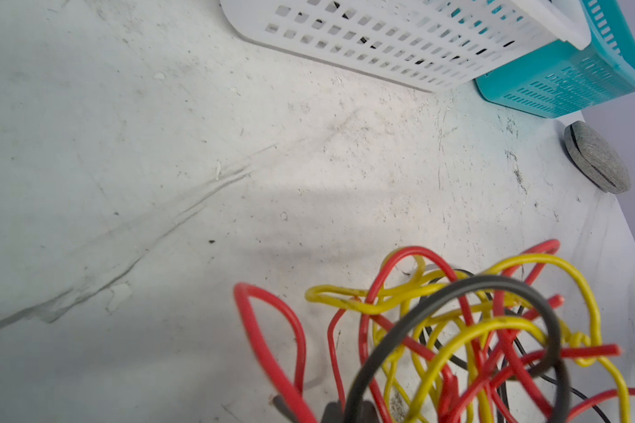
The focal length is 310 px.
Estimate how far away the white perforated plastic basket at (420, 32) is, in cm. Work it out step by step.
Physical size: about 22.0 cm
Opposite edges: (242, 35), (589, 35)
Size in the image = 589 - 242 = 347 px
Depth = focal length * physical size / size in the image = 310 * 22.0 / 347 = 19.7 cm
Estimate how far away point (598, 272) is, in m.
0.386
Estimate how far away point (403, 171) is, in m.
0.226
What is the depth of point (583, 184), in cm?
45.4
